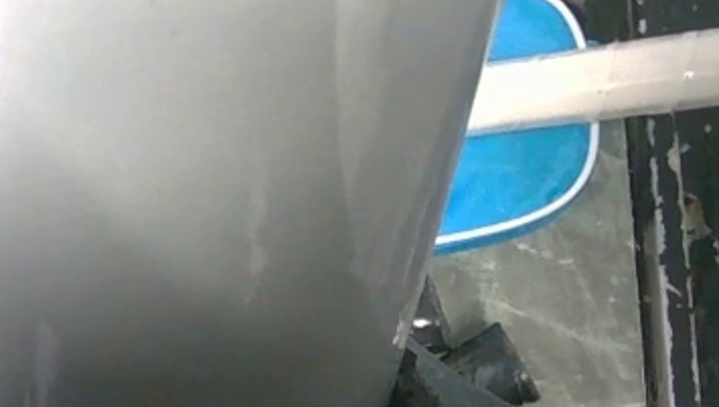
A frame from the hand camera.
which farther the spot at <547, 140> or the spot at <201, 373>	The spot at <547, 140>
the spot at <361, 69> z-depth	6.7 cm
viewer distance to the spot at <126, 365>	7.3 cm
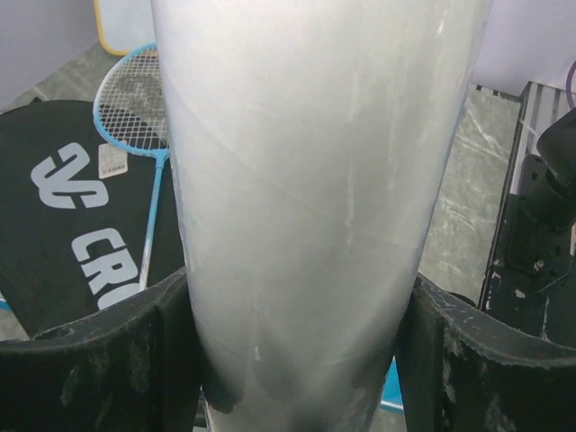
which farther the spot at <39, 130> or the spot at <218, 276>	The spot at <39, 130>
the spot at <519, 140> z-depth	55.5 cm
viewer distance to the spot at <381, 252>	7.6 cm
